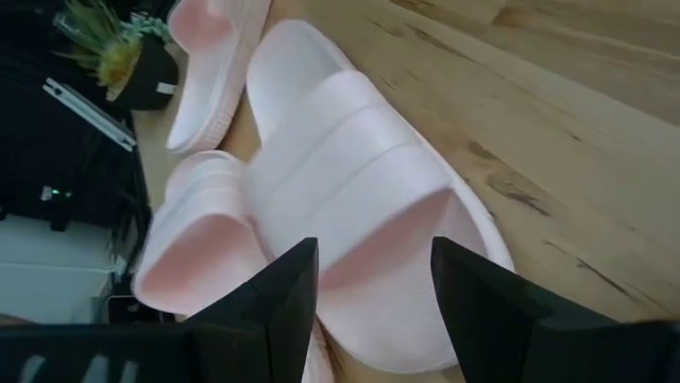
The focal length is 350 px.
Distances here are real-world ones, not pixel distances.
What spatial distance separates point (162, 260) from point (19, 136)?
55.6cm

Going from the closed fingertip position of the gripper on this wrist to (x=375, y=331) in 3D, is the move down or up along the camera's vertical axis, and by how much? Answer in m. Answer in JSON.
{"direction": "down", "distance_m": 0.041}

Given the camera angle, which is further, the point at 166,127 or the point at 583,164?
the point at 166,127

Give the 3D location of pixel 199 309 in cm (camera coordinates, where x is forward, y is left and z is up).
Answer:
(24.0, 10.3, -8.1)

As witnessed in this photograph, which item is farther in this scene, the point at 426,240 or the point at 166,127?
the point at 166,127

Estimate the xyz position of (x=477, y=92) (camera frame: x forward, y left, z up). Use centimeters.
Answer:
(17.7, -6.8, 5.2)

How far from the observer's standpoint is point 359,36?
0.813ft

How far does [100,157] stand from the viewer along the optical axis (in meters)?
0.616

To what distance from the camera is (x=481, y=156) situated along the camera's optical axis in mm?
167

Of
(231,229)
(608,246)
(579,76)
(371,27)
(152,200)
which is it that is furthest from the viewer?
(152,200)

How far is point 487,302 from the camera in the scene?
73 millimetres

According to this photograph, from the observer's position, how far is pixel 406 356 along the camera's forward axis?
0.139 metres

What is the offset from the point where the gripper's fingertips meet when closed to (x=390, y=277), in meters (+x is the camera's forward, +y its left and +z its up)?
(0.044, -0.009, -0.019)

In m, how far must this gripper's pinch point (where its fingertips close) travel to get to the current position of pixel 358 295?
0.056

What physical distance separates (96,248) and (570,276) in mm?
3517

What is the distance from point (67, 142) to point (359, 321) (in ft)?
2.229

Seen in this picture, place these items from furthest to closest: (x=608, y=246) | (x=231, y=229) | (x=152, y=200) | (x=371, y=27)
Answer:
1. (x=152, y=200)
2. (x=371, y=27)
3. (x=231, y=229)
4. (x=608, y=246)

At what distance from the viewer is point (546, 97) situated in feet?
0.508

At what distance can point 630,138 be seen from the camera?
13.2 centimetres

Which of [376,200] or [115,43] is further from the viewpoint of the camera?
[115,43]

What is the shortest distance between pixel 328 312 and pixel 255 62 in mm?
195

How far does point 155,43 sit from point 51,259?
2.959m

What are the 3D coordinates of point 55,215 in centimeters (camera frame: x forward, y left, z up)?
(63.4, 54.0, -4.1)

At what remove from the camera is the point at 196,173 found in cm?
25.5

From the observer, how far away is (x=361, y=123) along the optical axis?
15.1cm

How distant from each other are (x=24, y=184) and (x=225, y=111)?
0.537 metres

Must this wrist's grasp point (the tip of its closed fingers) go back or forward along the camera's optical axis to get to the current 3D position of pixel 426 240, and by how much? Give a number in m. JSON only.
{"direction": "forward", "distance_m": 0.044}
